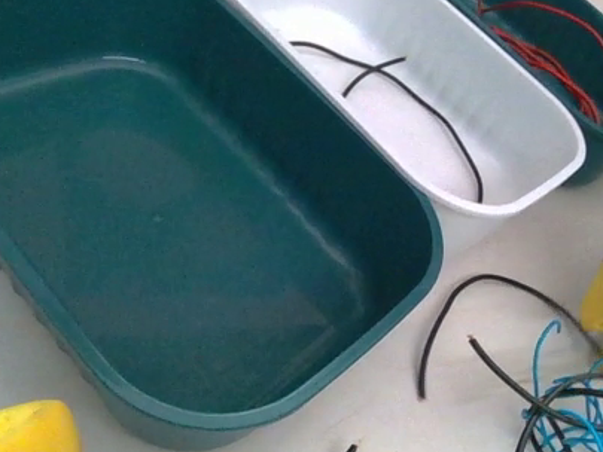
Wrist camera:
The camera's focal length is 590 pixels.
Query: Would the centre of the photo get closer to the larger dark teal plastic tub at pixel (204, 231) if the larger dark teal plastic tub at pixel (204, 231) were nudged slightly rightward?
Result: yes
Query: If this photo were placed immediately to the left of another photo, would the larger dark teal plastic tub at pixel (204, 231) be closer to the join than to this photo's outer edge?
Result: no
